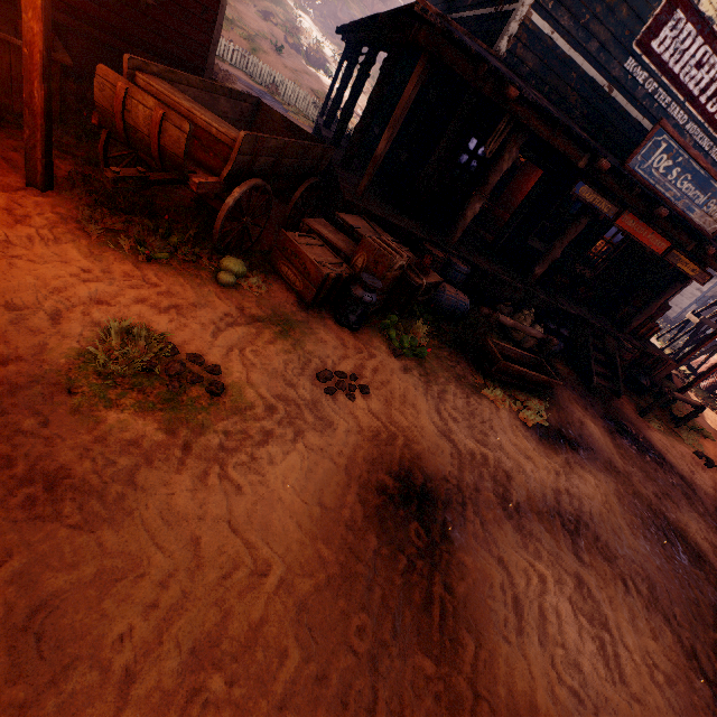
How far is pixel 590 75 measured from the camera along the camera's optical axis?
7586 millimetres

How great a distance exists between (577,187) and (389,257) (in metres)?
4.84

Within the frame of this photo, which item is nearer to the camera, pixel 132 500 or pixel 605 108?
pixel 132 500

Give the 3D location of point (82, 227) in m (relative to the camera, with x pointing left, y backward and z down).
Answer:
(3.12, -4.05, -1.48)

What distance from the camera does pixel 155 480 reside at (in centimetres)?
249

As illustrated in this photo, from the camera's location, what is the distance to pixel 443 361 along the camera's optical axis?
19.5ft

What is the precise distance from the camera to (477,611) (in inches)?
116

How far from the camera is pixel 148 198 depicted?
5.20 meters

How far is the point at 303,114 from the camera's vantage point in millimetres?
19641

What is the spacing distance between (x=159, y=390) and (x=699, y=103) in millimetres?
12490

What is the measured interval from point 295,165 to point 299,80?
24448 mm

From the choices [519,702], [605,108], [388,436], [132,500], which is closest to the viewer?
[132,500]

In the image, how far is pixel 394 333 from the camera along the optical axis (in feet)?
17.1

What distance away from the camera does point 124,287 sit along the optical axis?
3.71 metres

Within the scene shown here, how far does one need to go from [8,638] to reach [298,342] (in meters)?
3.27

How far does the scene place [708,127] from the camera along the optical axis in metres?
8.63

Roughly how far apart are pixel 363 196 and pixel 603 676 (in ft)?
25.1

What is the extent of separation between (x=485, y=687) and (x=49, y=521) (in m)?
3.06

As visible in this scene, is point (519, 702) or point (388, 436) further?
point (388, 436)

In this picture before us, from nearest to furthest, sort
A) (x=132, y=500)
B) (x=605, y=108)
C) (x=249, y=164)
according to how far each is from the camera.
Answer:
(x=132, y=500)
(x=249, y=164)
(x=605, y=108)

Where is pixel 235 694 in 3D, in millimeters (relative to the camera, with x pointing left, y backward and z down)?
(654, -1910, 1788)

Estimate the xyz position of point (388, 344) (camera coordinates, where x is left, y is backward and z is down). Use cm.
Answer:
(-45, -545, -21)

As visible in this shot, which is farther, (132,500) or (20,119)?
(20,119)
